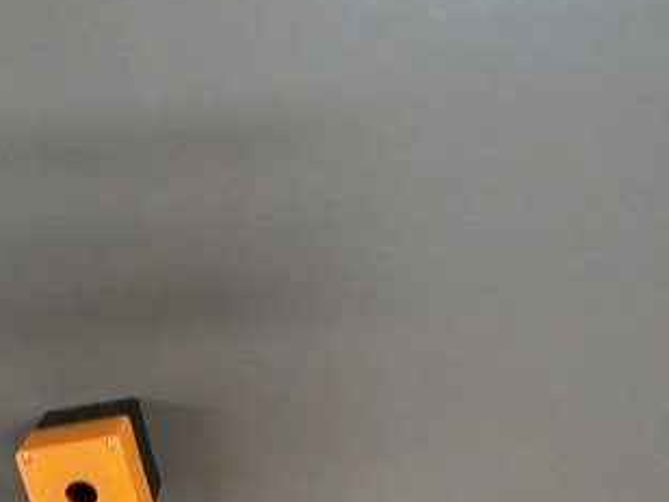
[request] Tell me how far into the scene the spot at pixel [633, 340] sits, measured from the camera. Answer in inches. Number only.
[reply] 23.8
[request] How far into the scene is the spot at pixel [33, 433], counting from the camera, in inches? Number only.
[reply] 23.1
[request] how far is the spot at pixel [343, 420] from the spot at pixel [113, 479] in real life
Answer in inches. Number only.
[reply] 6.6
[request] Depth estimate for the spot at pixel [343, 420], please. Answer in inches. Number only.
[reply] 24.4
[request] From this vantage point, how far off is the spot at pixel [165, 444], in inches? Number only.
[reply] 24.5
[request] Give me the depth of the spot at pixel [267, 433]. Answer in inches. Number only.
[reply] 24.5
[request] The spot at pixel [48, 410] — depth, in inches? Number only.
[reply] 24.2
[request] Judging from the image, how far is the spot at pixel [267, 433] from the spot at pixel [33, 433], in inches? Number only.
[reply] 6.5
